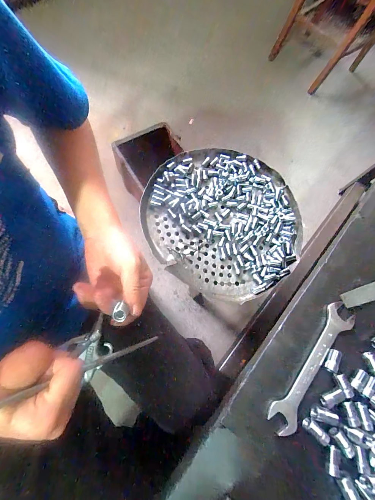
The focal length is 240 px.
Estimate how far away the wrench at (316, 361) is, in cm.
29.6
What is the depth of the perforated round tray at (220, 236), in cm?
56.8
